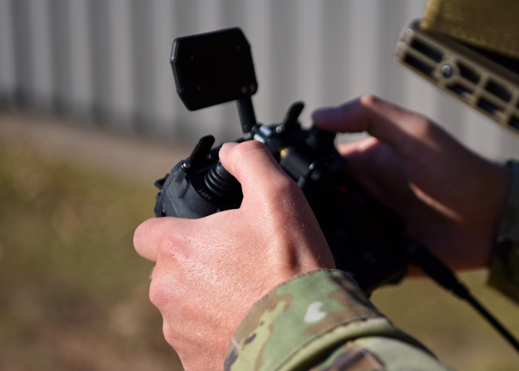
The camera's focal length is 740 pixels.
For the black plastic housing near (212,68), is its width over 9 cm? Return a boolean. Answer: False
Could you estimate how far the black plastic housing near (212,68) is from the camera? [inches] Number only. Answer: 16.5
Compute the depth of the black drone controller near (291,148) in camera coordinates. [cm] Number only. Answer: 44.0
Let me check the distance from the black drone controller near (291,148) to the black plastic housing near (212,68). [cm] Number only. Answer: 6.7
